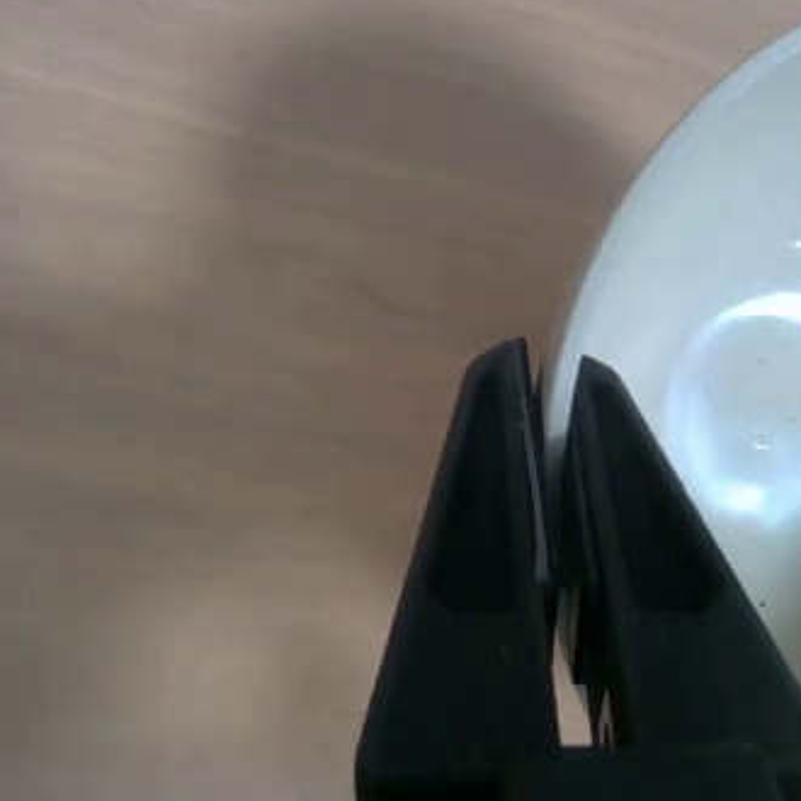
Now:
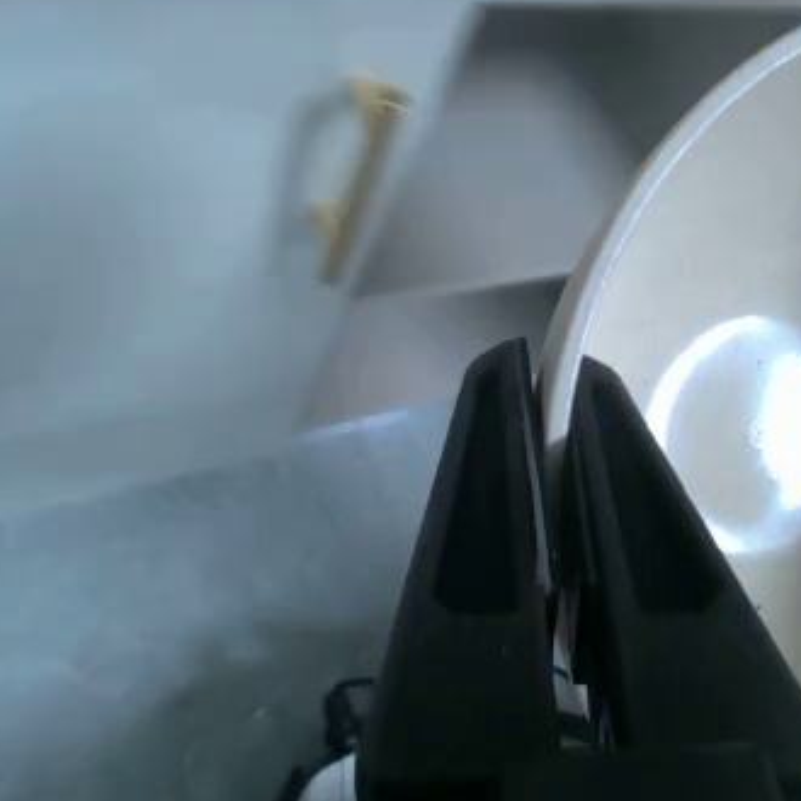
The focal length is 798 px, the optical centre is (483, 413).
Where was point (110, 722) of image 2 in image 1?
out of view
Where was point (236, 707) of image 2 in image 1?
out of view
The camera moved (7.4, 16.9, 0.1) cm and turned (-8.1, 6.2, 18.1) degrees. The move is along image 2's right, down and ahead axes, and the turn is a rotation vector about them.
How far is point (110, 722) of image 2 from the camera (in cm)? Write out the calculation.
Same point in image 1: out of view, so can't triangulate
Depth by eye ≈ 76.7 cm
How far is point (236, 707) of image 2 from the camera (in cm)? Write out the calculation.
Same point in image 1: out of view, so can't triangulate
Depth by eye ≈ 81.7 cm
